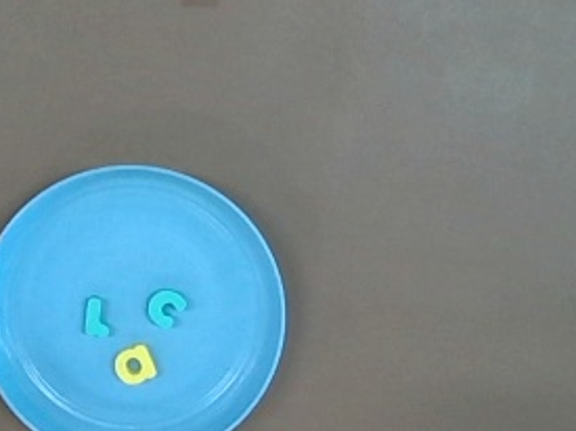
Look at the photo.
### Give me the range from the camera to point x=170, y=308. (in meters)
0.534 meters

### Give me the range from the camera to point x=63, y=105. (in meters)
0.511 meters

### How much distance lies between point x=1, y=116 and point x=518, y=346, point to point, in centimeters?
38.1 centimeters

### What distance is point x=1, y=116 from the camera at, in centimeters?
50.5 centimeters

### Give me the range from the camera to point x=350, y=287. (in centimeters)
55.7 centimeters

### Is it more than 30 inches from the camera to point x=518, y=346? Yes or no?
no

